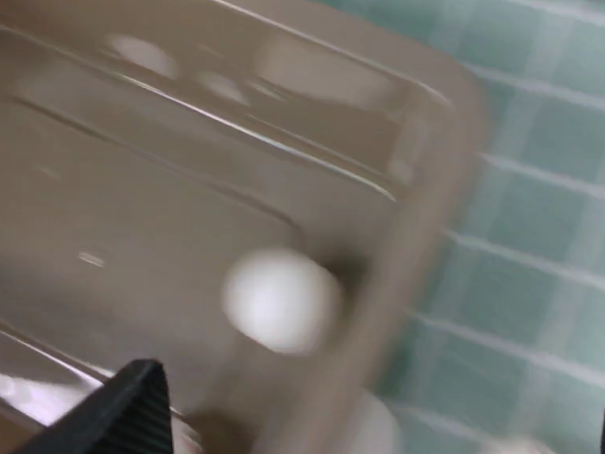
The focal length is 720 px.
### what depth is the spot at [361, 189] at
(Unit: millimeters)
Around 322 millimeters.

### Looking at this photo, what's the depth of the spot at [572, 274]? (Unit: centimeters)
Around 29.6 centimeters.

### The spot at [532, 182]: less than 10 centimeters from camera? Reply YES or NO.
NO.

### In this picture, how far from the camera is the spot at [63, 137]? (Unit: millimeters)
Around 352 millimeters.

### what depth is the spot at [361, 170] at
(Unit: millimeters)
Around 322 millimeters.

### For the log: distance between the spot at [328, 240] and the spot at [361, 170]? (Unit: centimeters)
Around 3.6 centimeters.

